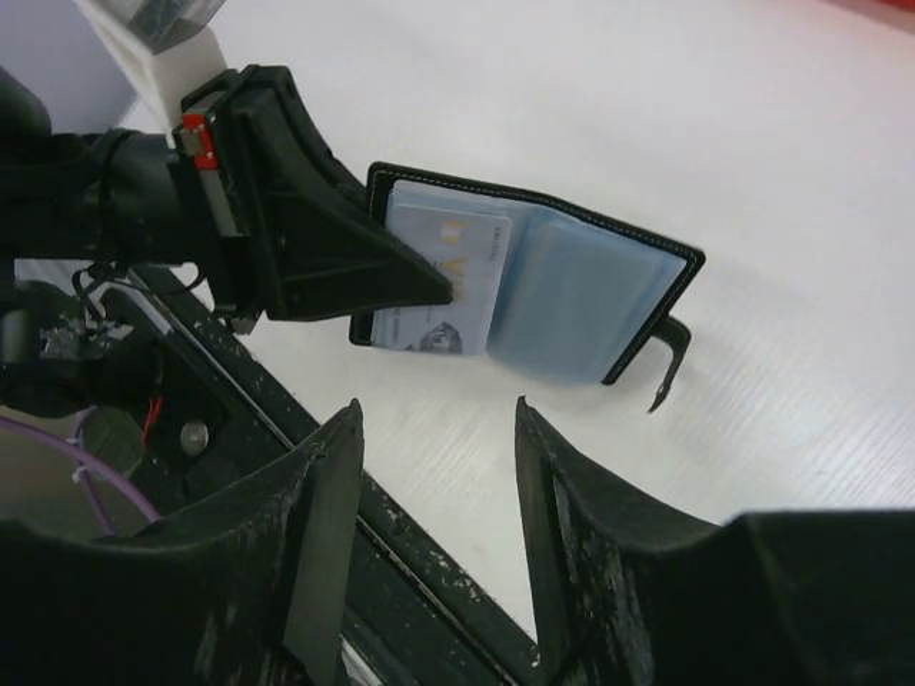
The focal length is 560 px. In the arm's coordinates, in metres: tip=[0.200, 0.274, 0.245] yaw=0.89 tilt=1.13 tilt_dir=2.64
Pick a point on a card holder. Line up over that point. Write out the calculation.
Card holder: pixel (592, 285)
Spot straight below the gripper: (580, 451)
Gap right in the picture ~ 0.028 m
Gap up in the picture ~ 0.072 m
Picture right, in the arm's axes = (cos(yaw), sin(yaw)) = (cos(0.89), sin(0.89)) = (0.629, 0.777)
Picture up, in the arm's axes = (-sin(yaw), cos(yaw)) = (-0.777, 0.629)
Move = gap right * picture right + gap up * picture up = 0.028 * (0.629, 0.777) + 0.072 * (-0.777, 0.629) = (-0.038, 0.067) m
New position = tip + move = (0.200, 0.274) + (-0.038, 0.067) = (0.162, 0.341) m
Length of the move = sqrt((-0.038)**2 + 0.067**2) = 0.077 m
Lined up before moving (within 0.02 m)? 0.077 >= 0.02, so no
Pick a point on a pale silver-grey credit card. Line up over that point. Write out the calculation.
Pale silver-grey credit card: pixel (465, 243)
Spot straight below the gripper: (580, 451)
Gap right in the picture ~ -0.024 m
Gap up in the picture ~ 0.089 m
Picture right, in the arm's axes = (cos(yaw), sin(yaw)) = (cos(0.89), sin(0.89)) = (0.629, 0.777)
Picture up, in the arm's axes = (-sin(yaw), cos(yaw)) = (-0.777, 0.629)
Move = gap right * picture right + gap up * picture up = -0.024 * (0.629, 0.777) + 0.089 * (-0.777, 0.629) = (-0.084, 0.037) m
New position = tip + move = (0.200, 0.274) + (-0.084, 0.037) = (0.116, 0.311) m
Length of the move = sqrt((-0.084)**2 + 0.037**2) = 0.092 m
Lined up before moving (within 0.02 m)? 0.092 >= 0.02, so no
